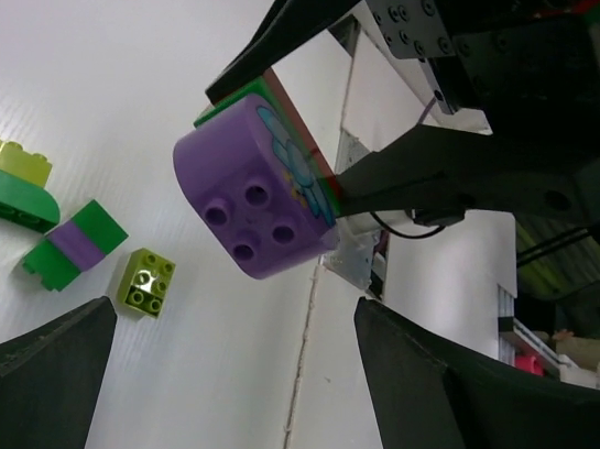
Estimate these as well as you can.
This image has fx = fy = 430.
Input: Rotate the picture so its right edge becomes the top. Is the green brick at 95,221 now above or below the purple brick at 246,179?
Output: below
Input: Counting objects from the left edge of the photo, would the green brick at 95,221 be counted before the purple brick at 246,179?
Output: yes
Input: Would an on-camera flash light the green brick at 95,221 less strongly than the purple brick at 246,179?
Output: yes
